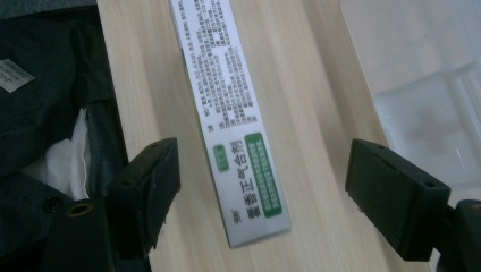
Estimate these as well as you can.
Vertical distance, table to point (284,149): 0.0 centimetres
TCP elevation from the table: 8.7 centimetres
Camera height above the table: 19.8 centimetres
